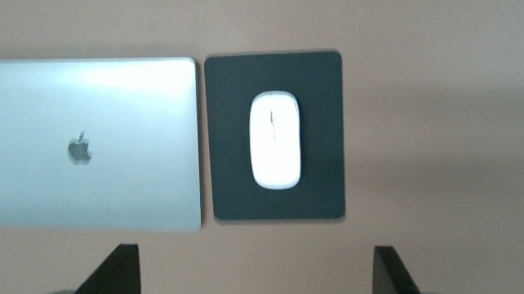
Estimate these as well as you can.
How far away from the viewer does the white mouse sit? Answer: 456 mm
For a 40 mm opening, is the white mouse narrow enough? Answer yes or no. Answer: no
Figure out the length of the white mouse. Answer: 114 mm
